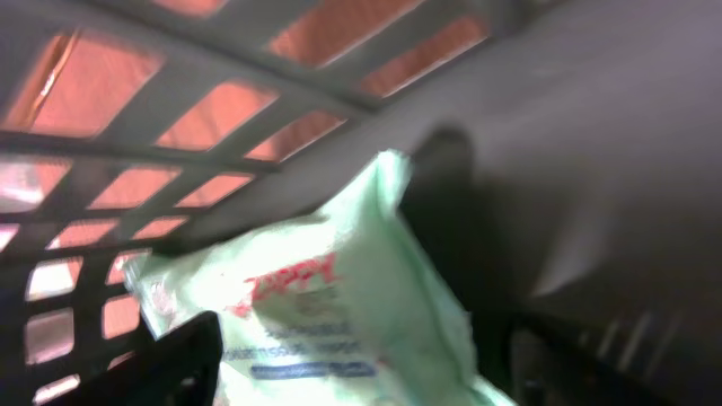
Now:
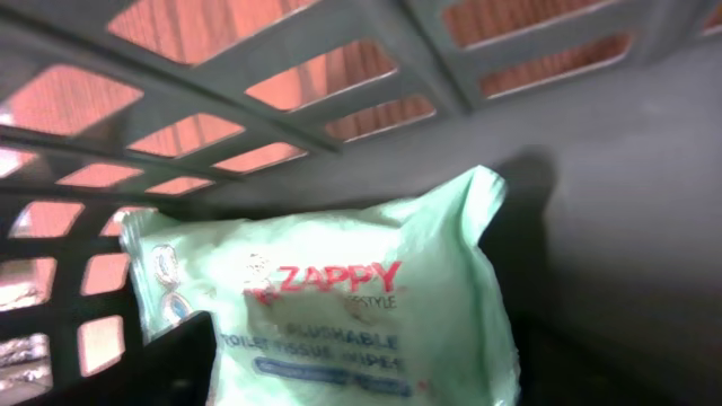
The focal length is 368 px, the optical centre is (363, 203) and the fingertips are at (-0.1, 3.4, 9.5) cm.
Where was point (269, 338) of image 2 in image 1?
[254, 347]
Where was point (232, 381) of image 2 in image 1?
[238, 393]
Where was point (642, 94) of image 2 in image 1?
[527, 62]
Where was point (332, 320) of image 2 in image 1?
[296, 319]
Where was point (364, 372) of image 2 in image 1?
[335, 360]
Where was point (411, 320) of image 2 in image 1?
[355, 304]
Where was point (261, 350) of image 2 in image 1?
[252, 358]
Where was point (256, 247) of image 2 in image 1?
[224, 266]
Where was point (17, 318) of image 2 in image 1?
[53, 367]
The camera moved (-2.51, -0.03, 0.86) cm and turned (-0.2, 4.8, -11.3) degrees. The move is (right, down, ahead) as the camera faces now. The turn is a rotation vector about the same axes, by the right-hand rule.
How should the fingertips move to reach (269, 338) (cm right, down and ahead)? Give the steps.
Same point in image 1: (254, 347)
Lens distortion: small
Without the rotation = (254, 347) rotated by (0.2, -4.8, 11.3) degrees = (193, 322)
Shift in x = 193 - 269 = -76 px
Pixels from centre = 193 - 363 = -170 px
Depth = (focal length * move right - pixels from centre * move ahead) / shift = (368 * (-2.51) - (-170) * 0.86) / (-76) = (-923.68 - (-146.2)) / (-76) = -777.48 / (-76) = 10.2 cm
Right of the camera = (x - centre x) * depth / focal length = (269 - 363) * 10.2 / 368 = -2.6 cm
Down from the camera = (y - centre y) * depth / focal length = (338 - 203) * 10.2 / 368 = 3.7 cm
From the fingertips = (right, down, depth) - fingertips = (-2.6, 3.7, 10.2) - (-0.1, 3.4, 9.5) = (-2.5, 0.3, 0.7) cm
Would closing now pinch that exact spot? maybe
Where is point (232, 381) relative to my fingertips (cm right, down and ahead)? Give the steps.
Same point in image 1: (238, 393)
Lens distortion: small
Without the rotation = (238, 393) rotated by (0.2, -4.8, 11.3) degrees = (166, 366)
Shift in x = 166 - 232 = -66 px
Pixels from centre = 166 - 363 = -197 px
Depth = (focal length * move right - pixels from centre * move ahead) / shift = (368 * (-2.51) - (-197) * 0.86) / (-66) = (-923.68 - (-169.42)) / (-66) = -754.26 / (-66) = 11.4 cm
Right of the camera = (x - centre x) * depth / focal length = (232 - 363) * 11.4 / 368 = -4.1 cm
Down from the camera = (y - centre y) * depth / focal length = (381 - 203) * 11.4 / 368 = 5.5 cm
From the fingertips = (right, down, depth) - fingertips = (-4.1, 5.5, 11.4) - (-0.1, 3.4, 9.5) = (-4.0, 2.1, 1.9) cm
Would closing now pinch that exact spot? no
